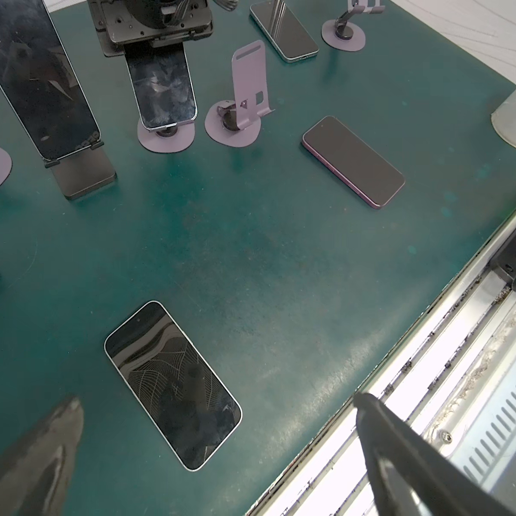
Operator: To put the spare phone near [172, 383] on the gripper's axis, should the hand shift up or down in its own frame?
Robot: down
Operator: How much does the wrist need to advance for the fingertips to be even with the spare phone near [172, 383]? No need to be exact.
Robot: approx. 14 centimetres
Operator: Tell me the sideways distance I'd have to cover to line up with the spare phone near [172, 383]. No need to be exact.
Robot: left 4 centimetres
